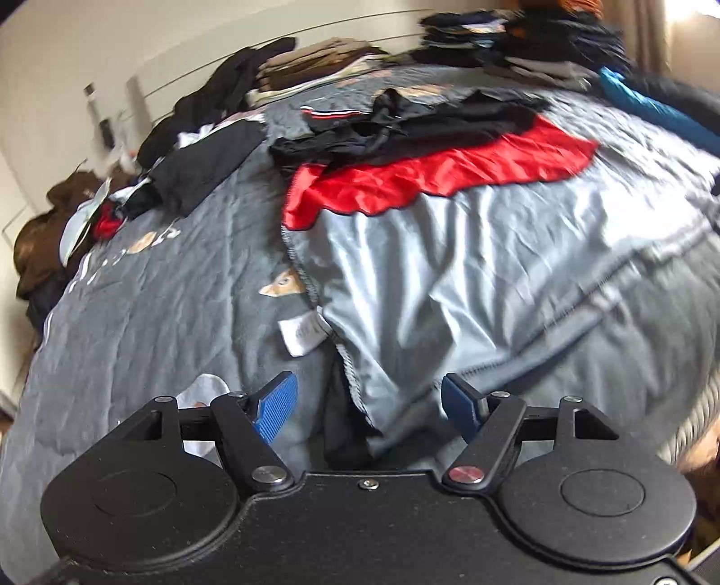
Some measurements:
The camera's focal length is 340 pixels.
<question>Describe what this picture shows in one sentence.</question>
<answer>A two-fingered black gripper with blue pads is held over a bed with a grey cover, where a garment is spread out inside-out-looking with its seams visible and other clothes are piled around it.</answer>
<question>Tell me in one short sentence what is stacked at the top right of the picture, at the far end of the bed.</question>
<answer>It is a stack of folded, mostly dark clothes.</answer>
<question>Distance between the white care label seen at (302, 335) and pixel (338, 283) please
A rough figure will do.</question>
<answer>About 49 millimetres.</answer>
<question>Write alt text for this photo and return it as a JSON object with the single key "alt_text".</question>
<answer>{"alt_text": "A garment in silver, red and black laid out on a bed, with piles of clothes behind it and a black gripper with blue pads in the foreground."}</answer>
